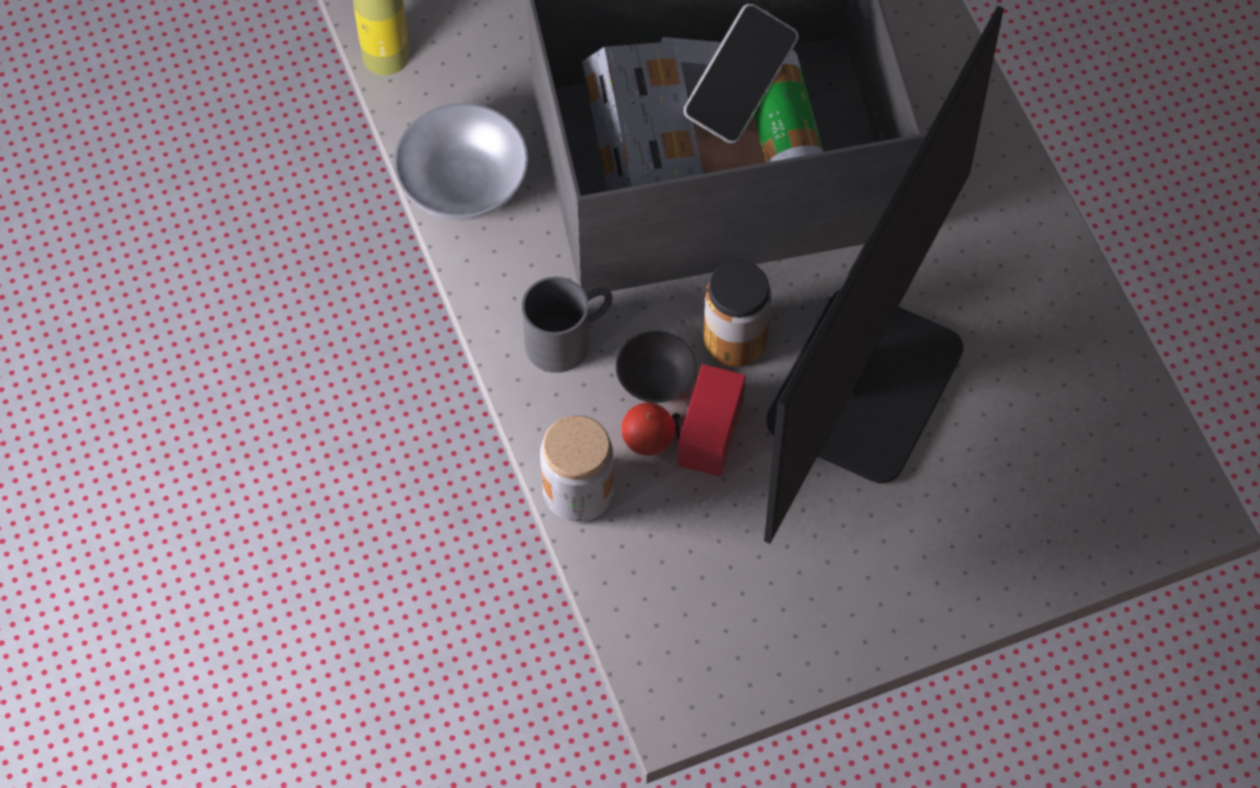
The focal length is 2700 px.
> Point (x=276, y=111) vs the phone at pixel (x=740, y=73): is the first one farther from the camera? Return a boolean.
true
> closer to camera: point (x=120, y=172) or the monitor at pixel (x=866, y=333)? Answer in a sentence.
That would be the monitor at pixel (x=866, y=333).
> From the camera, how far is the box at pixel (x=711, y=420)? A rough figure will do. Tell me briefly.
306 centimetres from the camera.
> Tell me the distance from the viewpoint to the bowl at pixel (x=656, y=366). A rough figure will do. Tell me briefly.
316 centimetres, roughly.
